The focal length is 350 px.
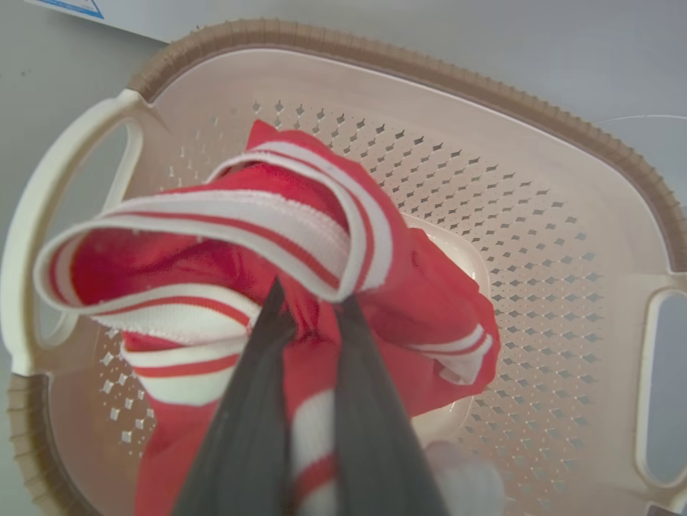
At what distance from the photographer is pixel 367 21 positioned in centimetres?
21.2

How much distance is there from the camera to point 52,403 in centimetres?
12.4

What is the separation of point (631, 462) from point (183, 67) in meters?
0.302

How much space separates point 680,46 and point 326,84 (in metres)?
0.184

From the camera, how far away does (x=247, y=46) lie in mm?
168

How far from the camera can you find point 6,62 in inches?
11.04

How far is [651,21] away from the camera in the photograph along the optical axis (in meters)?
0.171

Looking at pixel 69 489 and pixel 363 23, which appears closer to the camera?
pixel 69 489

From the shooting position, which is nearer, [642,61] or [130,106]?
[130,106]

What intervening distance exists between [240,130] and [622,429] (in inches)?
11.13

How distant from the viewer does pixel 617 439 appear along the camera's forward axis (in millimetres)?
200

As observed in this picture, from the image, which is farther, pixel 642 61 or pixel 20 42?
pixel 20 42

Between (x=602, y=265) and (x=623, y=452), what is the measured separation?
107mm

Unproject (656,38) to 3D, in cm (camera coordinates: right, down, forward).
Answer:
(16.0, -11.2, 17.9)

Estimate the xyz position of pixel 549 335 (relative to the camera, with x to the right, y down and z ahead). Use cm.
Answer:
(14.6, 5.5, 26.1)

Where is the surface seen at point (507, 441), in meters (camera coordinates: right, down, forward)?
(0.115, 0.129, 0.259)

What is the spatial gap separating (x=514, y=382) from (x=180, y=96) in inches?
11.49

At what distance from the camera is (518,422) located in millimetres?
259

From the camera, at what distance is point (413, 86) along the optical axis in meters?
0.189

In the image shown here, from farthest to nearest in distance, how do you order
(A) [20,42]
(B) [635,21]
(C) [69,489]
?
(A) [20,42] → (B) [635,21] → (C) [69,489]

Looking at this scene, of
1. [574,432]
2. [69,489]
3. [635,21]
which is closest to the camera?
[69,489]

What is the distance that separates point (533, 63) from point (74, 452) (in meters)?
0.305

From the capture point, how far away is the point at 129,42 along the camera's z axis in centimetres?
29.9
